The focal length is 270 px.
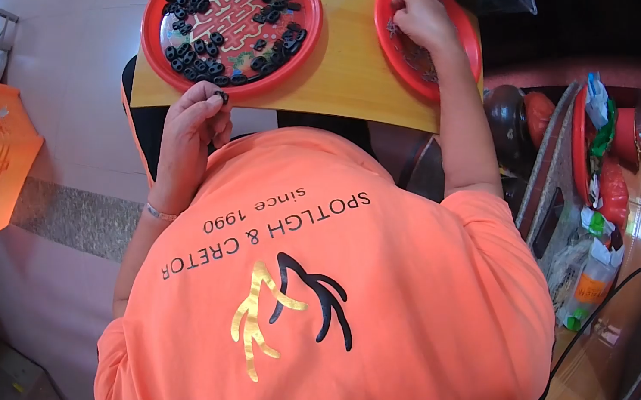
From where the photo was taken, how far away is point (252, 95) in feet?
1.066

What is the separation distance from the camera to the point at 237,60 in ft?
1.001

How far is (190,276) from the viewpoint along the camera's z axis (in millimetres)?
167

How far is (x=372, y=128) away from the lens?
91.6 cm

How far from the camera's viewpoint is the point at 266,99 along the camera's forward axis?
336 mm

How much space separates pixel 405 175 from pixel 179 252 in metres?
0.962

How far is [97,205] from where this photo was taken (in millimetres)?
738

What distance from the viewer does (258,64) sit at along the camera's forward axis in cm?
30.9

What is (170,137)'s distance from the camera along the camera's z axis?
8.76 inches

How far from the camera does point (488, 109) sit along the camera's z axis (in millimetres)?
765

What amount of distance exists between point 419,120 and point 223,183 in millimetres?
317

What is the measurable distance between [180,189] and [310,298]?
183mm

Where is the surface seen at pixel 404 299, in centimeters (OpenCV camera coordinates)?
(5.3, 6.2, 15.0)

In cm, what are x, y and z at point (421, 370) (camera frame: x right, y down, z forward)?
(6.0, 9.8, 12.2)

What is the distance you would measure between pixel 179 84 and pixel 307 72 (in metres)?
0.173

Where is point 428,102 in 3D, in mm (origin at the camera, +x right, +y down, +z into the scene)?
(176, -157, 384)

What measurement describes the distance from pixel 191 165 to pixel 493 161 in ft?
1.219

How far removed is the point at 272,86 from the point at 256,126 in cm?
35.2
